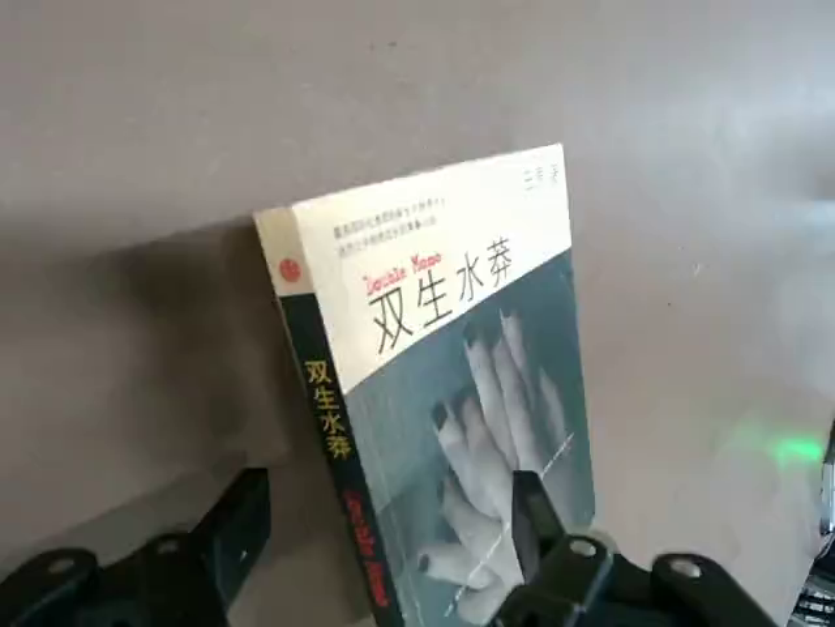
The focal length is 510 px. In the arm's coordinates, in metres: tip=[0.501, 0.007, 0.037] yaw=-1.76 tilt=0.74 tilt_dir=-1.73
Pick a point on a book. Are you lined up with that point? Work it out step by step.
Book: at (424, 286)
Where the gripper would land, going straight down: (393, 485)
Error right in the picture ~ 0.016 m
Error up in the picture ~ 0.060 m
Picture right, in the arm's axes = (cos(yaw), sin(yaw)) = (cos(-1.76), sin(-1.76)) = (-0.188, -0.982)
Picture up, in the arm's axes = (-sin(yaw), cos(yaw)) = (0.982, -0.188)
Move = error right * picture right + error up * picture up = 0.016 * (-0.188, -0.982) + 0.060 * (0.982, -0.188) = (0.056, -0.027) m
New position = tip + move = (0.501, 0.007) + (0.056, -0.027) = (0.557, -0.020) m
Distance to move = sqrt(0.056**2 + (-0.027)**2) = 0.062 m
Lined up (within 0.02 m)? 0.062 >= 0.02, so no
